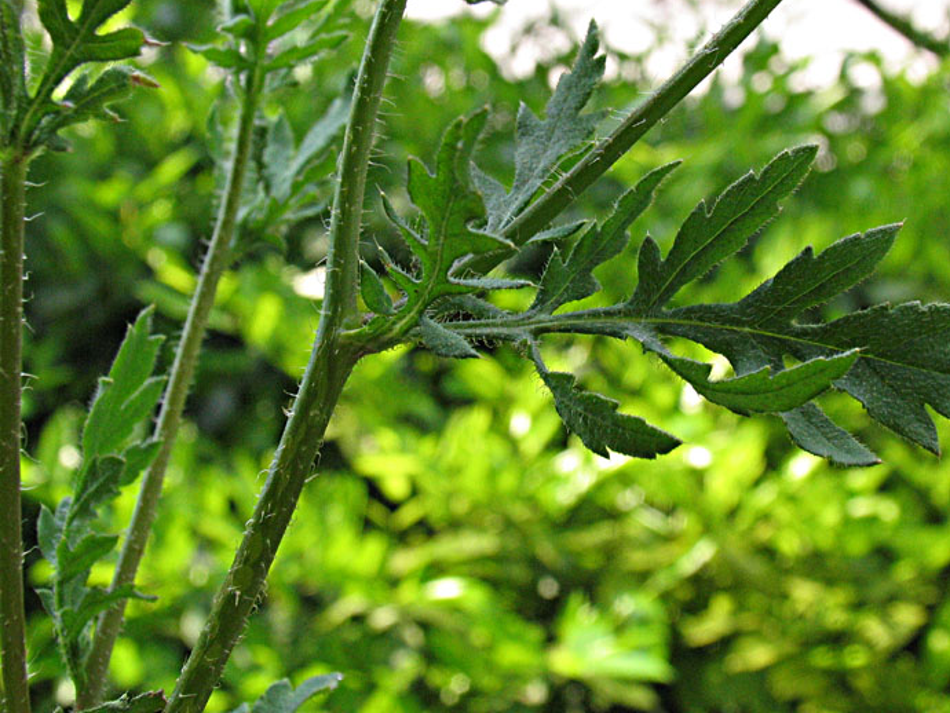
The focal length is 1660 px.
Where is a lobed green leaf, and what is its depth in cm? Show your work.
Location: (719, 227)
Edge pixels: (628, 304), (815, 147)
Size in the image = √((815 - 628)² + (304 - 147)²) = 244 px
Physical size ≈ 3.6 cm
Distance from the camera = focal length × physical size / size in the image = 1660 × 3.6 / 244 = 24.5 cm
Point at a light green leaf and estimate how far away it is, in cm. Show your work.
Location: (551, 132)
Edge pixels: (499, 226), (595, 25)
Size in the image = √((595 - 499)² + (226 - 25)²) = 223 px
Physical size ≈ 3.5 cm
Distance from the camera = focal length × physical size / size in the image = 1660 × 3.5 / 223 = 26.1 cm
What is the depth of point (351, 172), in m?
0.235
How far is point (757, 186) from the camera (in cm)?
24.1
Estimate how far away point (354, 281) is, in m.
0.238
